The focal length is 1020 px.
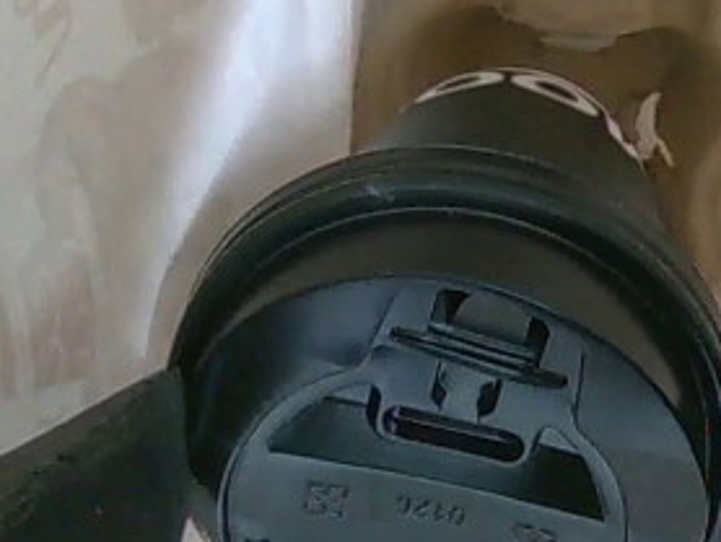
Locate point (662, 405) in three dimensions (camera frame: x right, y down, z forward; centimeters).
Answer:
(3.8, 1.7, 12.4)

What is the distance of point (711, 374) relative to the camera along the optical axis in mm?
134

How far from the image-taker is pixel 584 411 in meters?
0.127

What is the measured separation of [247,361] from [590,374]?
4.4 cm

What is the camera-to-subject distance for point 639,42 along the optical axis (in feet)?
0.782

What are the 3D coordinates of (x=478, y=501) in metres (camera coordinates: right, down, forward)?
(0.016, 0.031, 0.135)

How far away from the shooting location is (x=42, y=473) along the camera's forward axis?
0.109m

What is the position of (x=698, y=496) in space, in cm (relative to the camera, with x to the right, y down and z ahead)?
(4.4, 2.9, 12.7)

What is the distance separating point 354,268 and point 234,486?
35mm

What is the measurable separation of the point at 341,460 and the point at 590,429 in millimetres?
33

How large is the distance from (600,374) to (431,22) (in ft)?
0.477

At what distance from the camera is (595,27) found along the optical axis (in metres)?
0.239

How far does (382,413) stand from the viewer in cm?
13.2

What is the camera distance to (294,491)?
13.9 centimetres

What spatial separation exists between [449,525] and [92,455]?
0.158ft

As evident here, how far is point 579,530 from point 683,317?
0.032 m

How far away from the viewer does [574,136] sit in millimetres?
165

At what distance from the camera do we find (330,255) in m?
0.135
